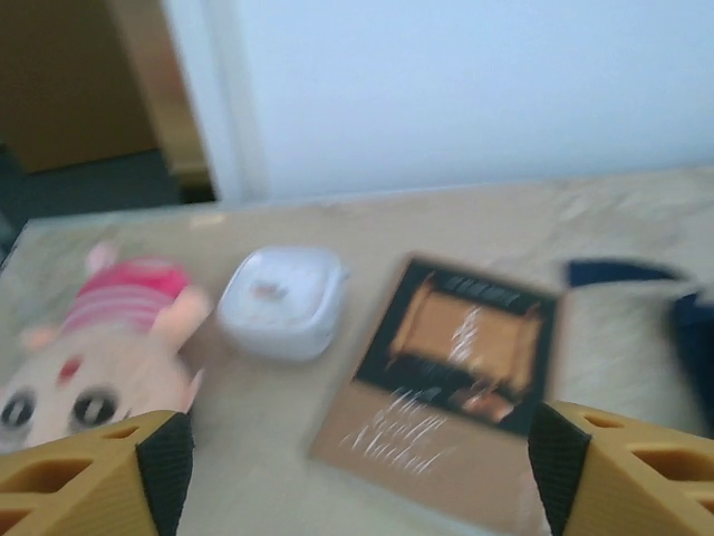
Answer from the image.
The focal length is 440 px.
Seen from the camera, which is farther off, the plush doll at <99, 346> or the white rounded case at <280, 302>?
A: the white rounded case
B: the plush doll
A
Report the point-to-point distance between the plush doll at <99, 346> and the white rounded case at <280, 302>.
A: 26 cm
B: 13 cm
B
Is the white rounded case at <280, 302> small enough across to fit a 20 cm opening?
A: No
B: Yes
B
